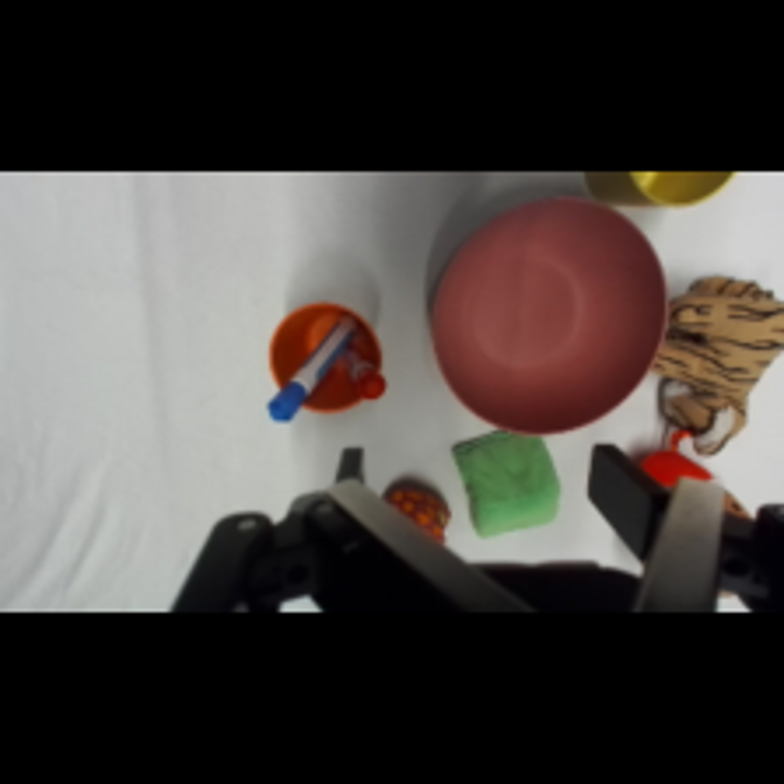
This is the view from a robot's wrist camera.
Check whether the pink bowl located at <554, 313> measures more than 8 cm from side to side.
yes
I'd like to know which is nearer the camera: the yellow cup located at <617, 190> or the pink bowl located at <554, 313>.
yellow cup
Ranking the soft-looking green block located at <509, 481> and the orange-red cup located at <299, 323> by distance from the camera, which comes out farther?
soft-looking green block
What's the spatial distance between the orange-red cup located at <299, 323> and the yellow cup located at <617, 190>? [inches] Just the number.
9.8
